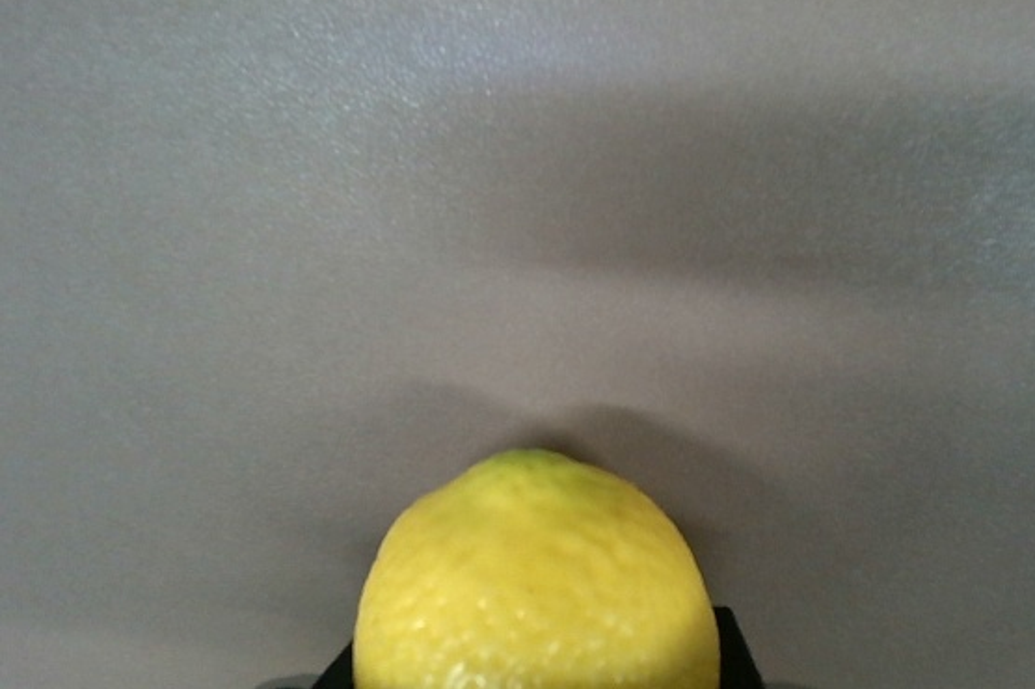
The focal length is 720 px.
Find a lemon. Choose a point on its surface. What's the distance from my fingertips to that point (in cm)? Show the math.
Where the fingertips would meet: at (556, 657), depth ~ 16.4 cm
Lemon: at (535, 656), depth ~ 10.5 cm
Forward = object depth - fingertip depth = 10.5 - 16.4 = -5.9 cm
Right of the fingertips ~ 0.1 cm
Down from the fingertips ~ -2.2 cm
Total distance = sqrt(forward**2 + right**2 + down**2) = sqrt((-5.9)**2 + 0.1**2 + (-2.2)**2) = 6.3 cm
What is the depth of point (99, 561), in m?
0.167
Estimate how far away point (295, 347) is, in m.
0.148
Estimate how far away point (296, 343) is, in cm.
14.8
